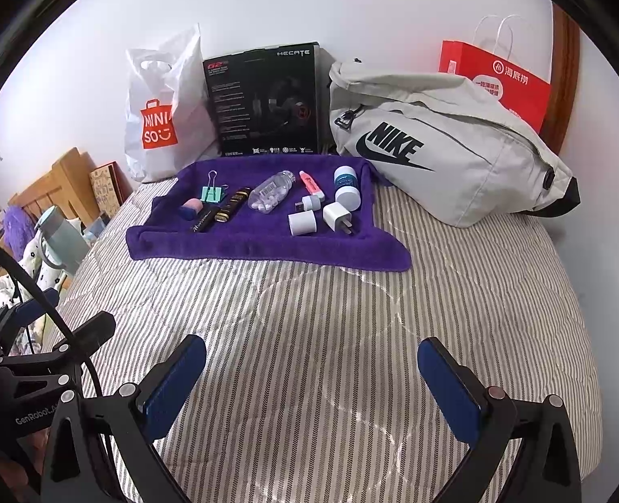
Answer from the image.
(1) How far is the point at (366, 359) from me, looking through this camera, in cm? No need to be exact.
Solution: ~22 cm
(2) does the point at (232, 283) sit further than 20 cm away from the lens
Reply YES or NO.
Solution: YES
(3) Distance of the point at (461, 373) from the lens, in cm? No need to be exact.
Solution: ~7 cm
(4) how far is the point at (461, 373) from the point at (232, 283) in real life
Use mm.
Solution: ~260 mm
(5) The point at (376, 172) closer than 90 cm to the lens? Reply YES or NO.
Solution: YES
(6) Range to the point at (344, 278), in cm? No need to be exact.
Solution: ~28 cm
